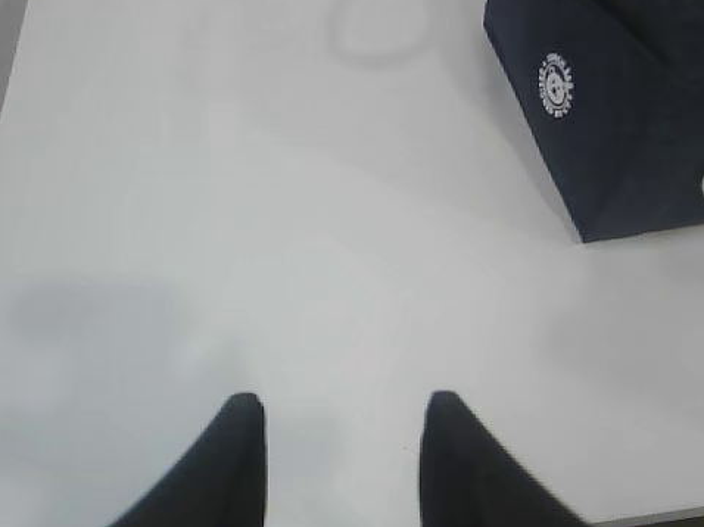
Q1. Any idea how far the lunch bag seen at (653, 87) is from the spot at pixel (122, 445) in centimeters?
A1. 29.1 cm.

Q2. the spot at pixel (676, 311) vs the spot at pixel (645, 96), which is further away
A2. The spot at pixel (676, 311).

Q3. I'd like to know the distance between the spot at pixel (667, 13) and the spot at pixel (302, 359). Measure in centimeters.
A3. 22.4 cm.

